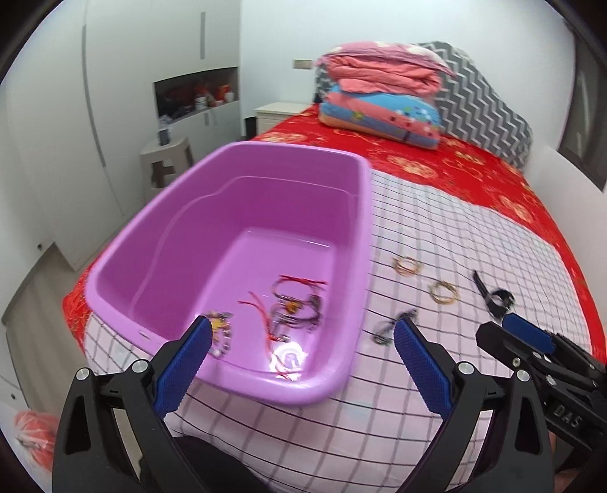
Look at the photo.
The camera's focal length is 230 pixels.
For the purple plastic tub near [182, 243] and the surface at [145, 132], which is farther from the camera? The surface at [145, 132]
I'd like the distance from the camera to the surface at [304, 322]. 34.4 cm
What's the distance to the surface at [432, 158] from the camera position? 95.9 cm
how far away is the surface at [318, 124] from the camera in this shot 113.1 cm
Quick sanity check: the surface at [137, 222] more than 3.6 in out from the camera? Yes
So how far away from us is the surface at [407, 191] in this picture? 66.6 cm
